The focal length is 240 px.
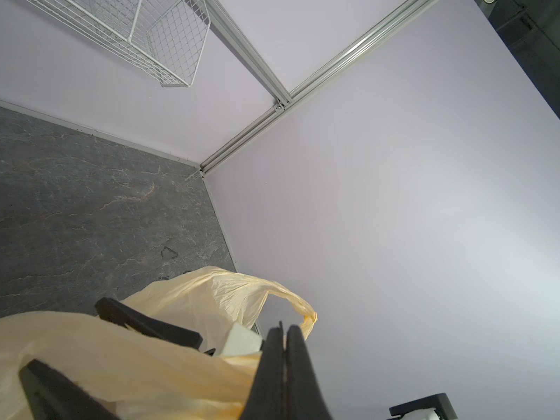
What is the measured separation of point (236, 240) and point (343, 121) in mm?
533

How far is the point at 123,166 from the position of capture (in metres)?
0.59

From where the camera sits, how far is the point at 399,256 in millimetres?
678

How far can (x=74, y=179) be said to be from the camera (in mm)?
470

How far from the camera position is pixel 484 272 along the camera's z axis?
0.60 metres

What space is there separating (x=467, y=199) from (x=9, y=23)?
3.218 feet

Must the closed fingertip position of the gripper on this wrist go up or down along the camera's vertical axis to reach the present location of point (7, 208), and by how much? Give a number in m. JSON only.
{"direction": "up", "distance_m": 0.052}

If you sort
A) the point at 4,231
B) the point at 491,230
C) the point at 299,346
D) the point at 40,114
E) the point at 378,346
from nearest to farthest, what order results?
the point at 299,346
the point at 4,231
the point at 40,114
the point at 491,230
the point at 378,346

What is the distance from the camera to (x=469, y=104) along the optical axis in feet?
2.07

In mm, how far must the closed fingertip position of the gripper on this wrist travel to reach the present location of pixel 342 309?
702

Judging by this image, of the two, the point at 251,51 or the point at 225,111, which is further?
the point at 225,111

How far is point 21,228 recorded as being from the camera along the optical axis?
0.37m

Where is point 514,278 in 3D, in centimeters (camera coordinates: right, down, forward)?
(57.2, 15.7, 58.0)

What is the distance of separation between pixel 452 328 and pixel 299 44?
2.662 feet

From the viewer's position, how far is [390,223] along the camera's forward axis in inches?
27.19

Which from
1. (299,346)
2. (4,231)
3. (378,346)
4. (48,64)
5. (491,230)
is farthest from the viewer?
(378,346)

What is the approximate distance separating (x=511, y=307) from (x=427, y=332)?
0.20 metres

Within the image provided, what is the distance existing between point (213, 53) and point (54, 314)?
584 mm

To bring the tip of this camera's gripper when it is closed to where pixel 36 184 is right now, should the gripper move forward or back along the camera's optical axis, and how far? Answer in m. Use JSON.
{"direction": "forward", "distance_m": 0.316}

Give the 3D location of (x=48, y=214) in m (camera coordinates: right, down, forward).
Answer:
(-0.401, 0.007, 0.406)

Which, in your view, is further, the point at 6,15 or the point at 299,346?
the point at 6,15

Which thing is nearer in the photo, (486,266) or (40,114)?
(40,114)

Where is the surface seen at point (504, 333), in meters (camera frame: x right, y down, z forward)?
(0.548, 0.282, 0.582)

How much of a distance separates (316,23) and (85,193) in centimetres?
65.4

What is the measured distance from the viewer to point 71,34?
0.41m

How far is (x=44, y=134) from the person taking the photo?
46.0 cm

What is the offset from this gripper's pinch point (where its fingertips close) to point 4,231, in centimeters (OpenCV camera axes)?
(-41.1, -2.0, 25.6)
